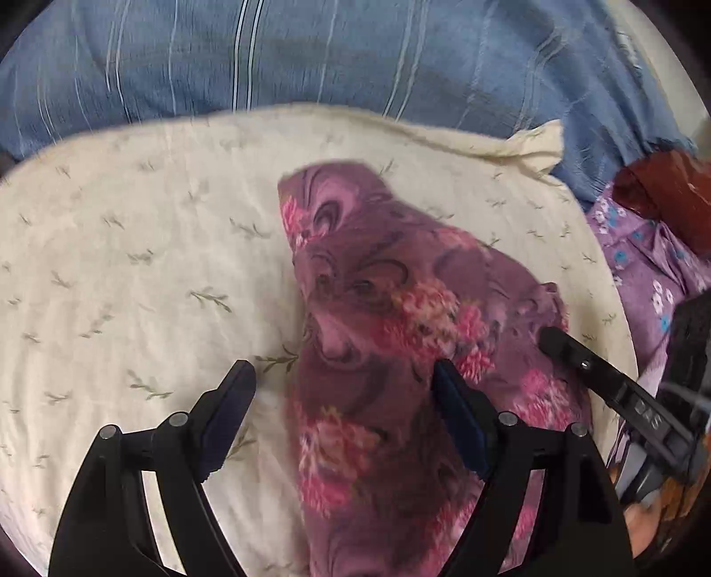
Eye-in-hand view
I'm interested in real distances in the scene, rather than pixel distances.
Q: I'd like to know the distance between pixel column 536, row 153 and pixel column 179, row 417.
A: 438 millimetres
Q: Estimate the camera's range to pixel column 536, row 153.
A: 271 millimetres
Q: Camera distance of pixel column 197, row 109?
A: 227 millimetres
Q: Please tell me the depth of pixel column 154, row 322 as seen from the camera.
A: 120 millimetres
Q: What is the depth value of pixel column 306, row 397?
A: 98 millimetres
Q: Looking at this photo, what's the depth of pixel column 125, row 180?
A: 155 millimetres
